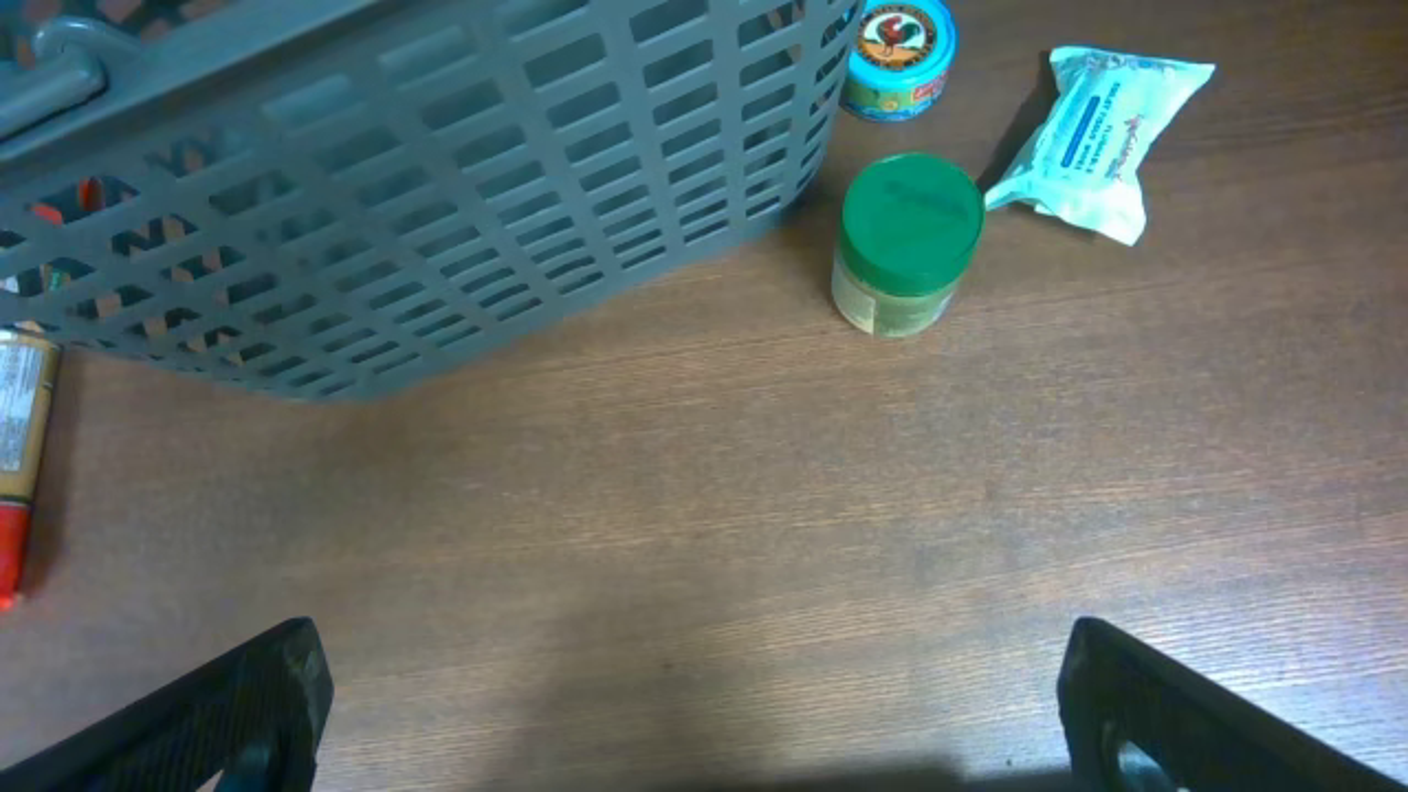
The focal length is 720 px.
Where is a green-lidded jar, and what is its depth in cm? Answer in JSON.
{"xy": [911, 212], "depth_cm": 33.8}
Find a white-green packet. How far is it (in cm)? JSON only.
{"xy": [1127, 91], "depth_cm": 40.0}
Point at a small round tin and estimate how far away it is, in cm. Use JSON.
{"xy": [907, 45], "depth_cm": 42.6}
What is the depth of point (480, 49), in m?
0.20
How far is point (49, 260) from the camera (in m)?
0.22
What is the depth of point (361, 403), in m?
0.43
